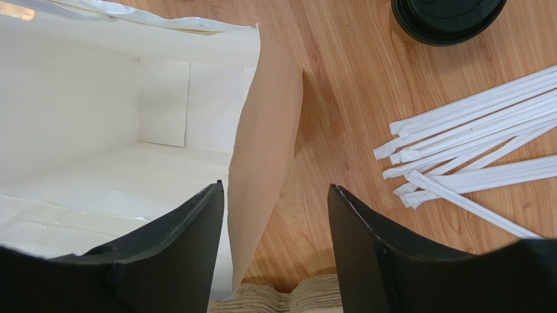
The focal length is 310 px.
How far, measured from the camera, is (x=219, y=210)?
0.137 metres

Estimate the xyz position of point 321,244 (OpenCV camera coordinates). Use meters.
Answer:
(0.056, 0.116, 0.410)

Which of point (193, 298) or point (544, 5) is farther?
point (544, 5)

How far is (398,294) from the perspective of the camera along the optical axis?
0.063 meters

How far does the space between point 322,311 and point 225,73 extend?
28.9 centimetres

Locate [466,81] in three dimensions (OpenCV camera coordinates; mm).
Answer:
(210, -83, 347)

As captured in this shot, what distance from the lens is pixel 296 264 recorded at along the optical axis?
42.1cm

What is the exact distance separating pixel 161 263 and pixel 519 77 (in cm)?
41.0

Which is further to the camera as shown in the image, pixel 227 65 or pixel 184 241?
pixel 227 65

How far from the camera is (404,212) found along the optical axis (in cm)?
38.6

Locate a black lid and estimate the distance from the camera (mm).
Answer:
(450, 7), 244 mm

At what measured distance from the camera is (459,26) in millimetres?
246

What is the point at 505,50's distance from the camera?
33.6 cm

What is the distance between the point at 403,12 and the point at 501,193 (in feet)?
0.822

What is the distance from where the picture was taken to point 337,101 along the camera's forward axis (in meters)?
0.371

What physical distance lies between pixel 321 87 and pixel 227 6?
0.481ft

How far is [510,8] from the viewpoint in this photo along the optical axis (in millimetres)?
327

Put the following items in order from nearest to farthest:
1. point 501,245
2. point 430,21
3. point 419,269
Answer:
1. point 419,269
2. point 430,21
3. point 501,245
